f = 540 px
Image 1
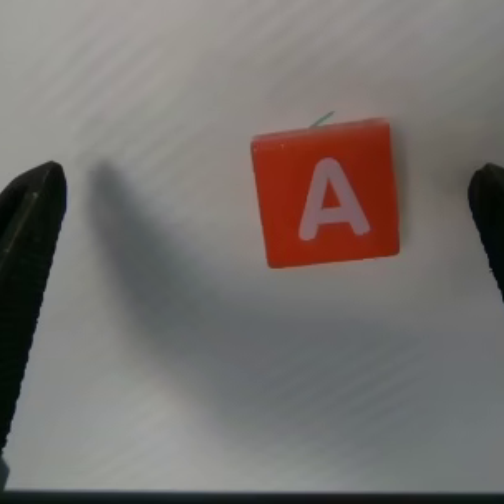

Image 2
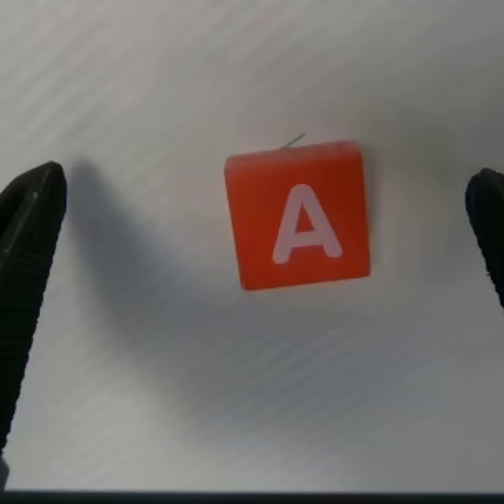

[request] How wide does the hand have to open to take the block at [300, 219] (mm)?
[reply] about 29mm
